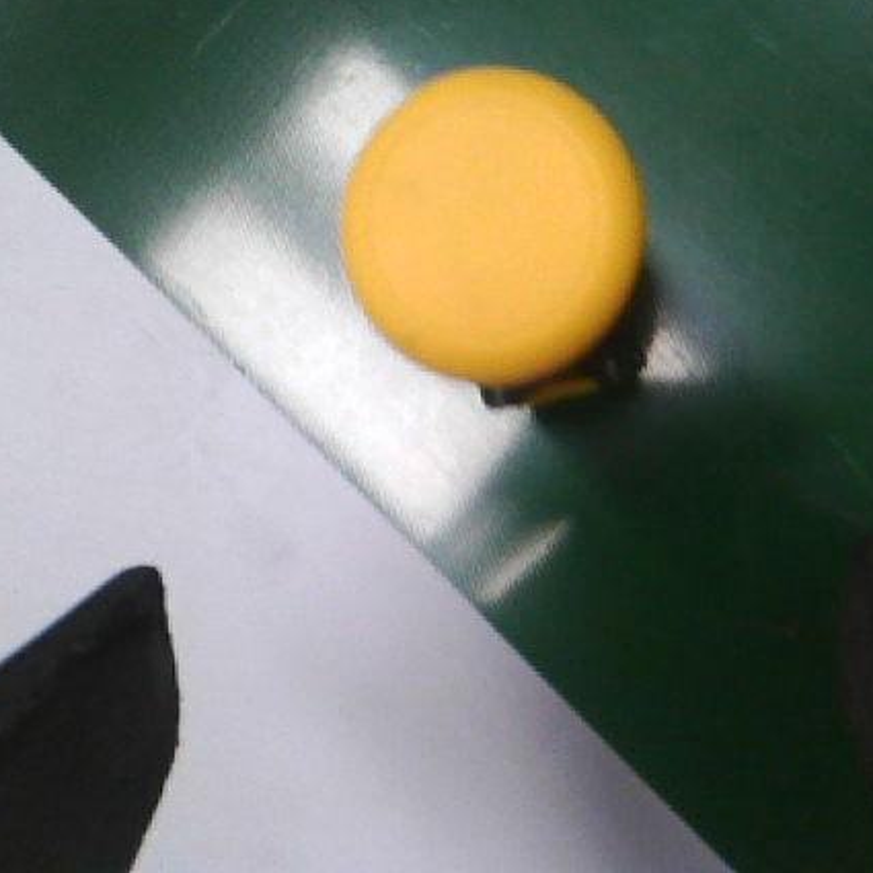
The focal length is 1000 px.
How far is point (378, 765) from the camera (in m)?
0.262
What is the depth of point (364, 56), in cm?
19.8
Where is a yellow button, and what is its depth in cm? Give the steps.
Location: (491, 204)
Edges: (389, 334), (605, 118)
Span in the image = √((605 - 389)² + (334 - 118)²) = 305 px
Real span ≈ 2.8 cm
Depth = focal length · real span / span in the image = 1000 · 2.8 / 305 = 9.2 cm
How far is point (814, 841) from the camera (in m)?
0.180
